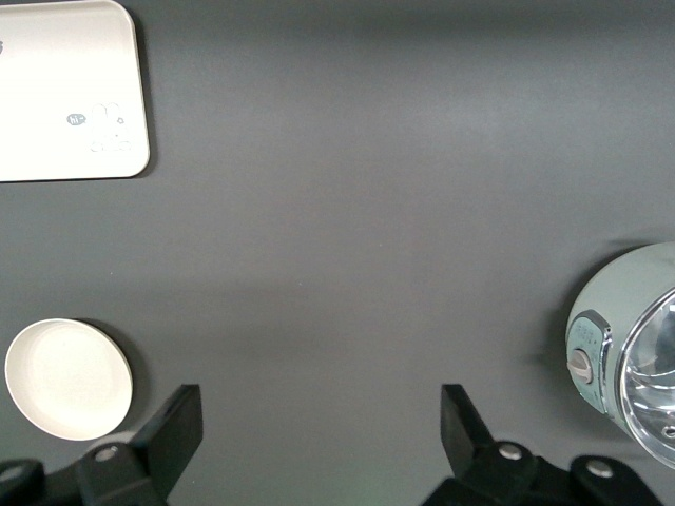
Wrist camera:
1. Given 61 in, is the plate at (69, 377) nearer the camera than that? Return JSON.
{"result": true}
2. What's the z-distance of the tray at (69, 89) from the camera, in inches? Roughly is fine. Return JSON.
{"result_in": 22}
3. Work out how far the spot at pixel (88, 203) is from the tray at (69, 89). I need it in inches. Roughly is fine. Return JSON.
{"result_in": 6}
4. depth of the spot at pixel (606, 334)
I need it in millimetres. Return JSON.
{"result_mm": 446}
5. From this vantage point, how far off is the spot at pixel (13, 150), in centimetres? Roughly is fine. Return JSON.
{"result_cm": 57}
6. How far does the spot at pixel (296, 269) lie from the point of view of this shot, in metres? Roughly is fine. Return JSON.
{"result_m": 0.57}
